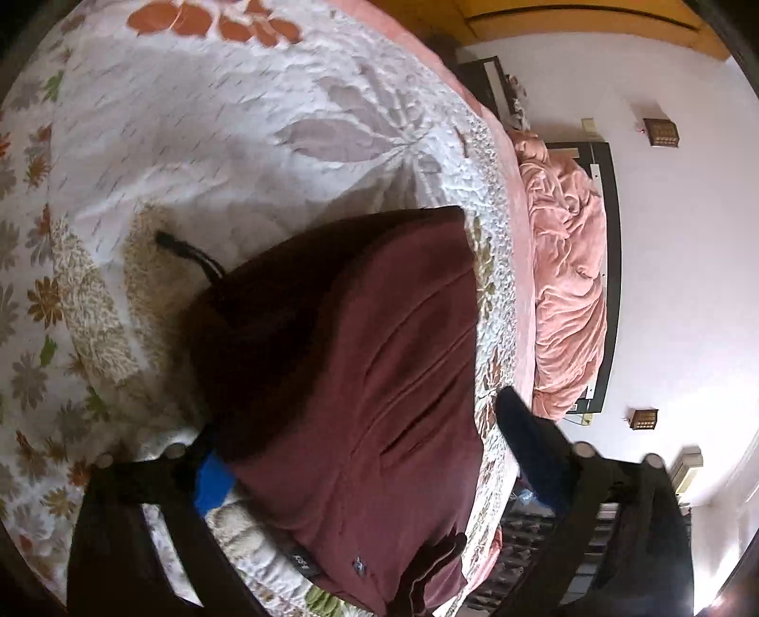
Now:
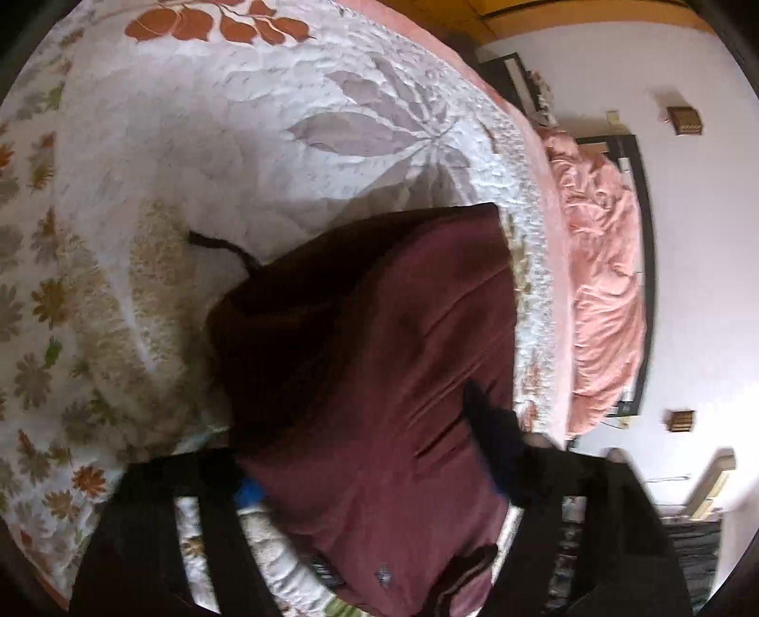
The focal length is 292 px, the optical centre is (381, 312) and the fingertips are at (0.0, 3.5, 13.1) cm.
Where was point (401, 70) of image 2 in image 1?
[383, 76]
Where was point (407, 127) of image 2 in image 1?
[385, 134]
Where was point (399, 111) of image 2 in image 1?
[379, 117]
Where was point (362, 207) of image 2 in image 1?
[339, 209]
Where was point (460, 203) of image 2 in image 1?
[429, 206]
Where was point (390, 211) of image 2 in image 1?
[364, 214]
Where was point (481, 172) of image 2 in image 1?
[452, 176]
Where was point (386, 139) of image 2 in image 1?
[365, 145]
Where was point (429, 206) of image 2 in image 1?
[401, 208]
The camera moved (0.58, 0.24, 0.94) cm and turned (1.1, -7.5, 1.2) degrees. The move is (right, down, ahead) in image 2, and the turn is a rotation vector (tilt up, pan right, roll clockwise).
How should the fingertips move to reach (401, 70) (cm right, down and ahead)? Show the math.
Match in image 1: (383, 76)
Lens distortion: too large to triangulate
Estimated depth ≈ 16.5 cm
Right of the camera ≈ 1.5 cm
Down from the camera ≈ -18.5 cm
Offset = (right, down, depth) − fingertips = (1.5, -18.5, 16.5) − (0.0, 3.5, 13.1) = (1.5, -22.0, 3.4) cm
Between the fingers? no
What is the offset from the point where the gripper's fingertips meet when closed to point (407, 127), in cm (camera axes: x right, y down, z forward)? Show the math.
Match in image 1: (385, 134)
Lens distortion: too large to triangulate
Estimated depth ≈ 16.7 cm
Right of the camera ≈ 1.7 cm
Down from the camera ≈ -12.4 cm
Offset = (right, down, depth) − fingertips = (1.7, -12.4, 16.7) − (0.0, 3.5, 13.1) = (1.7, -15.9, 3.6) cm
Between the fingers? no
